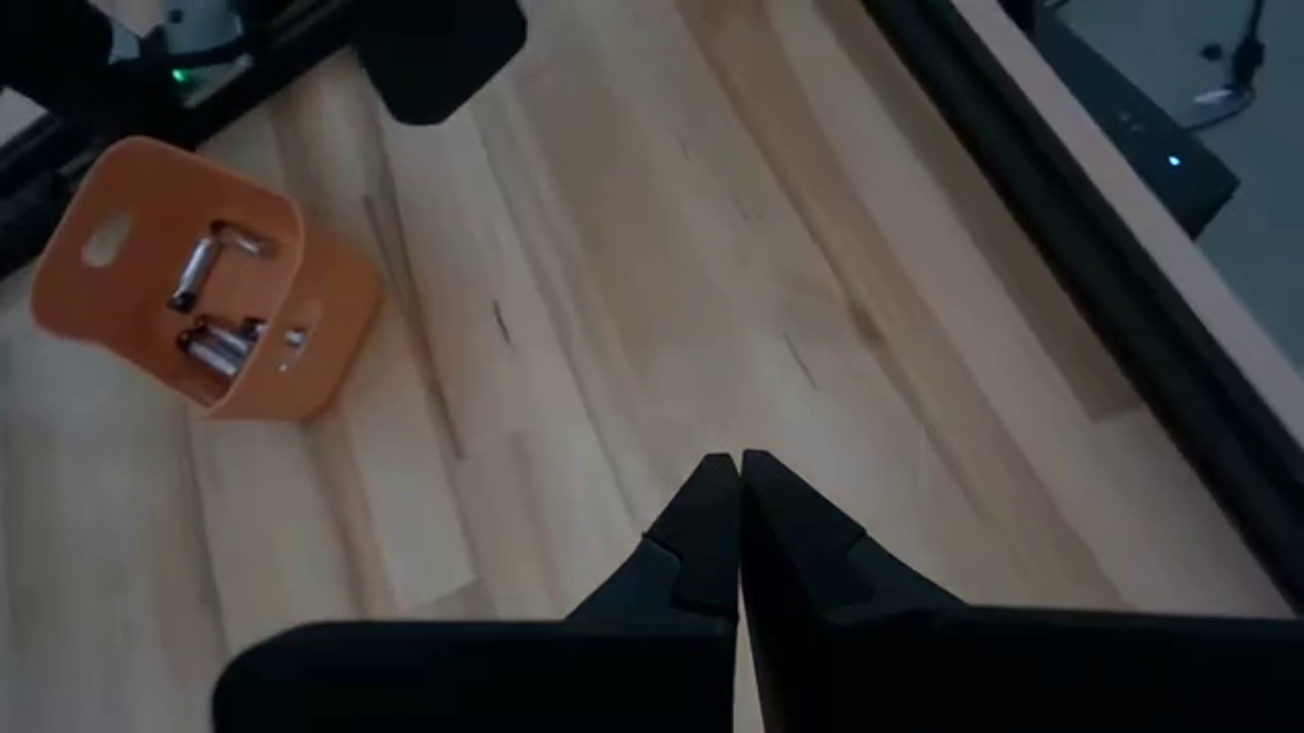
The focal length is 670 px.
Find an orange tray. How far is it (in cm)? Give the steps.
Location: (214, 306)
Endpoints: (68, 211), (355, 360)
Span in pixels = √((355 - 68)² + (360 - 211)²) = 323 px
True span ≈ 16.1 cm
Depth = focal length · true span / span in pixels = 670 · 16.1 / 323 = 33.4 cm
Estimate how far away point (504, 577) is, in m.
0.273
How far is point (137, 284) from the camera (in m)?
0.346
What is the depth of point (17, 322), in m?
0.409
